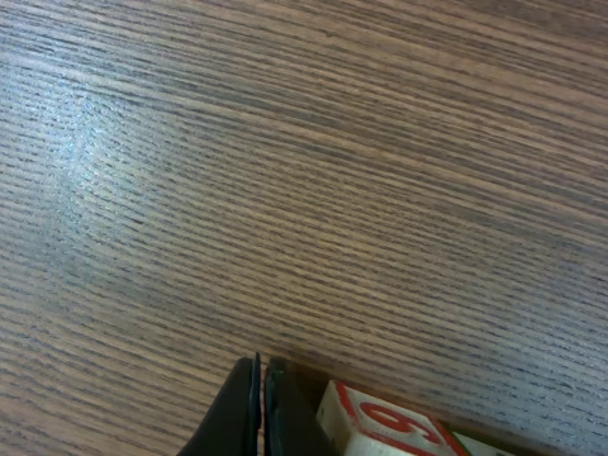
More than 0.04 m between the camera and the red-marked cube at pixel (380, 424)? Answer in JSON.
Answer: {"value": true}
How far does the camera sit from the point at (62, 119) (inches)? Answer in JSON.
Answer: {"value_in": 4.2}
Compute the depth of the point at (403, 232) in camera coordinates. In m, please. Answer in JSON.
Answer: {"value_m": 0.112}
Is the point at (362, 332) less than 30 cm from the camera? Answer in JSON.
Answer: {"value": true}
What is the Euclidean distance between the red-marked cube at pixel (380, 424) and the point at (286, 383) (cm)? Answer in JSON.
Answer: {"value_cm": 2.9}
